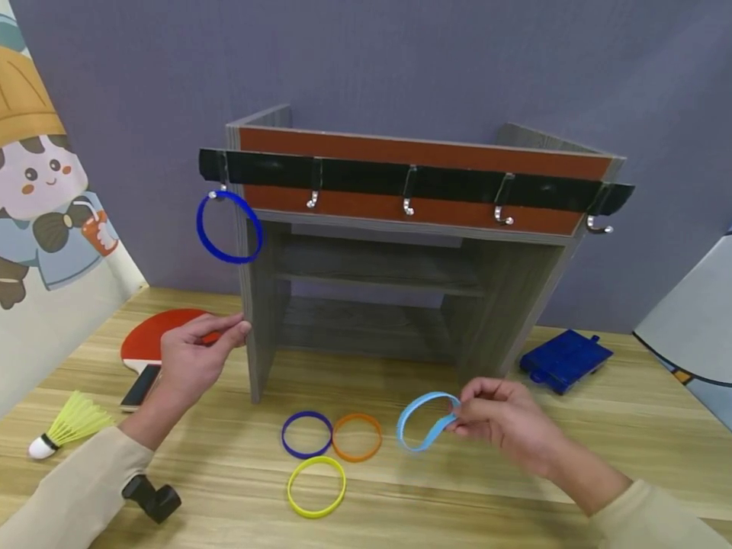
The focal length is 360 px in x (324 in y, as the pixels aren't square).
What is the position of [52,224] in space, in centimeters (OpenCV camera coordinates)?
(-44.9, -8.0, 47.3)

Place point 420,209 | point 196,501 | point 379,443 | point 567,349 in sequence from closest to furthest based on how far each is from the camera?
point 420,209
point 196,501
point 379,443
point 567,349

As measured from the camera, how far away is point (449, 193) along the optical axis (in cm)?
32.7

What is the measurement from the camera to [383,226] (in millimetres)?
344

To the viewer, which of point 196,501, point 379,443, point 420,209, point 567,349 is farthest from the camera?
point 567,349

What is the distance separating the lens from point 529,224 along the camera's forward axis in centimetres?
33.3

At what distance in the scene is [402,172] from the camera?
0.304 meters

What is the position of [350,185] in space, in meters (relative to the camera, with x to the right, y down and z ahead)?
(-0.014, -0.086, 0.308)

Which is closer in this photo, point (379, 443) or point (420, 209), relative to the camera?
point (420, 209)

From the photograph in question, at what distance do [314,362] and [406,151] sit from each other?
40.2 centimetres

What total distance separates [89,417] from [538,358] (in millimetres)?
642

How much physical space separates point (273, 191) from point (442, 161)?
146 millimetres

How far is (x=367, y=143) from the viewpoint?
291 millimetres

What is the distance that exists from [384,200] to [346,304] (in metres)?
0.405

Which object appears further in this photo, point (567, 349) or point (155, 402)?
point (567, 349)

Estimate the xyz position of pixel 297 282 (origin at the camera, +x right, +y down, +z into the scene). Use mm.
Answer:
(-141, 19, 717)

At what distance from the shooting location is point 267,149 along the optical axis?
289 mm

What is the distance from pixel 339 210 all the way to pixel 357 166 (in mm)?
45

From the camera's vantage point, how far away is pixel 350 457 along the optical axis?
438 millimetres

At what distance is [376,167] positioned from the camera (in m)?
0.302

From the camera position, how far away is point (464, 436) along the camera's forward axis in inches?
15.30

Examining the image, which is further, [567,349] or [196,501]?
[567,349]

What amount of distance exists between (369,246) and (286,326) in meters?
0.217
